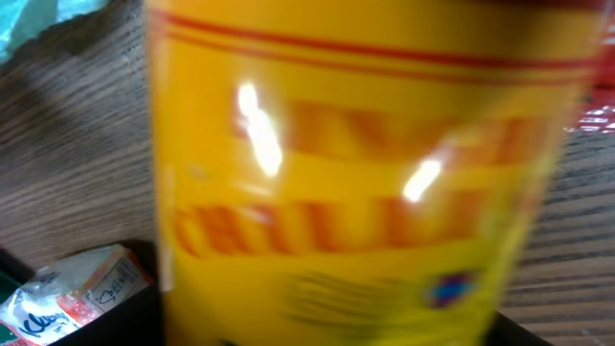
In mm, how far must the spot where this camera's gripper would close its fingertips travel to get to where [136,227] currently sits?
64

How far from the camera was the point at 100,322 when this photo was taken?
0.062m

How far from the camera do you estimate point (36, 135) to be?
0.096 meters

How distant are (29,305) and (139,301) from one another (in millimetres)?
69

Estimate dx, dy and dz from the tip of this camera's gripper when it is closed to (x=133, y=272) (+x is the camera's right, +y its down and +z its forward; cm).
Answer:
(-6.1, 0.1, 1.7)

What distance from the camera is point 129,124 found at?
0.279ft

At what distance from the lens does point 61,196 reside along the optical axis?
0.363ft

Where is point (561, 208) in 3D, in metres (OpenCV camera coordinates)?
(0.059, 0.008, 0.071)

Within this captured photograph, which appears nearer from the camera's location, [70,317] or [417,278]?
[417,278]

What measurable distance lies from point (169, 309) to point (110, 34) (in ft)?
0.212

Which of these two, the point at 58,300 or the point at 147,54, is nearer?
the point at 147,54

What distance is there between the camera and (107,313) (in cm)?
6.7

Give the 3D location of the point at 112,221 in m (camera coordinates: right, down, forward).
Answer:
(-0.069, 0.018, 0.112)

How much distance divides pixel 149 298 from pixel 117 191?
0.147ft

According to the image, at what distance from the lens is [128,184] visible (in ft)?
0.324

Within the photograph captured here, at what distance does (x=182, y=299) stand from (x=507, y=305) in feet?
0.301

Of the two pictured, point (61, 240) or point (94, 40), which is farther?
point (61, 240)

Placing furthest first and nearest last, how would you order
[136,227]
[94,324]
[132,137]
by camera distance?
[136,227] > [132,137] > [94,324]

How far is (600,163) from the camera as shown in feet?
0.210

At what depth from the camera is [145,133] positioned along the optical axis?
0.280 ft

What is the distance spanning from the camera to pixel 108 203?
0.107 m

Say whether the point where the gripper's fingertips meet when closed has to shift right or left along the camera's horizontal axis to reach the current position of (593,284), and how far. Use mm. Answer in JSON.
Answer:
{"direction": "right", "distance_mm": 76}

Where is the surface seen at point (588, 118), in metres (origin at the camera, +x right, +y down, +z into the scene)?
(0.056, -0.011, 0.061)

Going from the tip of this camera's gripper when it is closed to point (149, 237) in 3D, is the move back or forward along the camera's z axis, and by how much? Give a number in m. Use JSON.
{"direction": "forward", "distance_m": 0.018}

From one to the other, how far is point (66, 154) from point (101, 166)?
0.012m

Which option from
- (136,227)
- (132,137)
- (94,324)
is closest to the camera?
(94,324)

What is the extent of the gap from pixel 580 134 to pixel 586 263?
3.8cm
